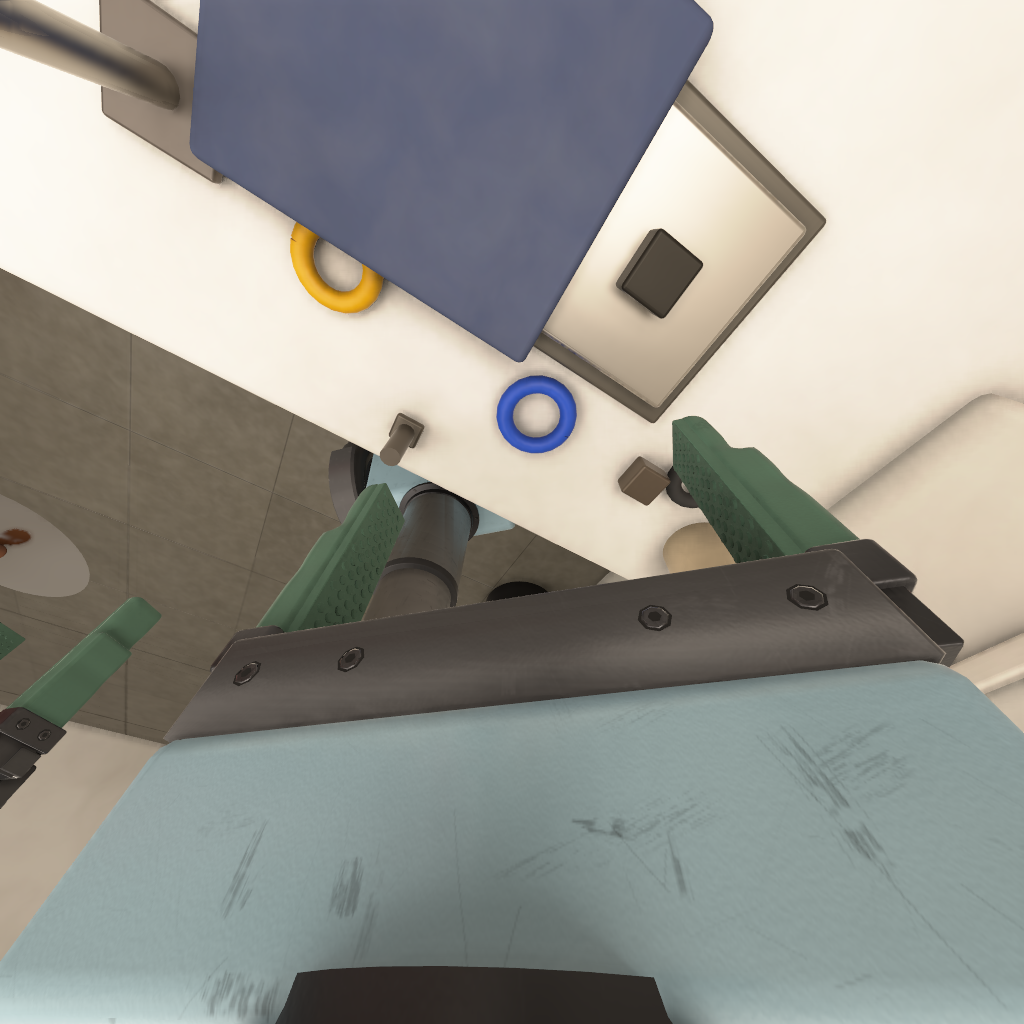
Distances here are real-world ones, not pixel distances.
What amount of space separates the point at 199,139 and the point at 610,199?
25.8 cm

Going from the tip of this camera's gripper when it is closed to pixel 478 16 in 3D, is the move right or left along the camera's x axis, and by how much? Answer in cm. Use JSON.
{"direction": "left", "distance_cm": 2.3}

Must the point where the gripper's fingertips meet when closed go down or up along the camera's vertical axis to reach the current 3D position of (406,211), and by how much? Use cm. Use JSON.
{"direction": "up", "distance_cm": 18.1}

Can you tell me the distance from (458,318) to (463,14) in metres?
0.145

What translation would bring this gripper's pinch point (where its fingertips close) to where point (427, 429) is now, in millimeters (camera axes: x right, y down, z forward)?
(-89, -67, 229)

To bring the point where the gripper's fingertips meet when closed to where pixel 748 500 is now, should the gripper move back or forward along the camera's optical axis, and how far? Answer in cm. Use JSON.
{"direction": "back", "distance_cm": 5.9}

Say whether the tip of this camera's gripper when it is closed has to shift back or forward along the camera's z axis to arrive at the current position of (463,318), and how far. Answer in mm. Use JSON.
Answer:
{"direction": "forward", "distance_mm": 130}

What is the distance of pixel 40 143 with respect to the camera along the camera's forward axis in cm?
26.7

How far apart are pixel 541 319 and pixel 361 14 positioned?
179mm

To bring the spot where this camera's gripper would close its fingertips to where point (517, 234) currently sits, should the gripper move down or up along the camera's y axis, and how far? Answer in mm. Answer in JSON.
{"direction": "up", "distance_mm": 167}

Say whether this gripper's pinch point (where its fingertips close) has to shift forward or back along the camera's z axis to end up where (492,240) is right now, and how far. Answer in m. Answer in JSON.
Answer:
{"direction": "forward", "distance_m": 0.103}

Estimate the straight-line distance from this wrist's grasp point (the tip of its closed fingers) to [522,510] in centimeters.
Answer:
28.1

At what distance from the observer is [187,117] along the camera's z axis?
25.0cm

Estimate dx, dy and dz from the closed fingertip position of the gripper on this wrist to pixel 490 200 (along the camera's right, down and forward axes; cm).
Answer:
(-1.9, -18.3, 9.2)

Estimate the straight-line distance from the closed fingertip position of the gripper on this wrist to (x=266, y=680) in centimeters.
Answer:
10.7

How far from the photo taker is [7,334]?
1087 mm

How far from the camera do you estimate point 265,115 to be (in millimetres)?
231

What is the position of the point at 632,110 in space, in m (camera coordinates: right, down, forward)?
(0.068, -0.227, 0.218)

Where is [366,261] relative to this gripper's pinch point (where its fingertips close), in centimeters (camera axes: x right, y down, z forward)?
(-10.7, -16.0, 11.6)

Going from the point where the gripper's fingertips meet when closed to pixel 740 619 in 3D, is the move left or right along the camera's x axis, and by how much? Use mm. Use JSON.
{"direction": "right", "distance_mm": 26}
